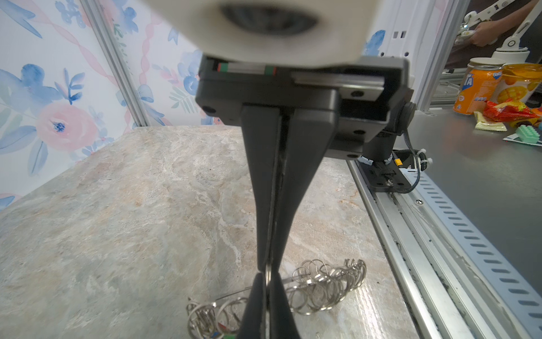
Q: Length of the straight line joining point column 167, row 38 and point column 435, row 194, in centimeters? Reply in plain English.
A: Measured point to point, point column 167, row 38 and point column 435, row 194 are 80.2 centimeters apart.
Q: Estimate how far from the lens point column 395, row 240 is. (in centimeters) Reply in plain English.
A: From where the picture was taken, point column 395, row 240 is about 27.4 centimeters away.
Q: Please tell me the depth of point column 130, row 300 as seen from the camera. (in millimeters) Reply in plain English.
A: Seen from the camera, point column 130, row 300 lies at a depth of 229 millimeters.
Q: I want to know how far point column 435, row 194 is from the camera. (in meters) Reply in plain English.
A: Point column 435, row 194 sits 0.330 meters from the camera.
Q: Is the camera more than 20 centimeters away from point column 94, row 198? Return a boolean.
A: true
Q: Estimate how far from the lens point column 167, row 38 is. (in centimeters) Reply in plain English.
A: The camera is separated from point column 167, row 38 by 60.7 centimeters.
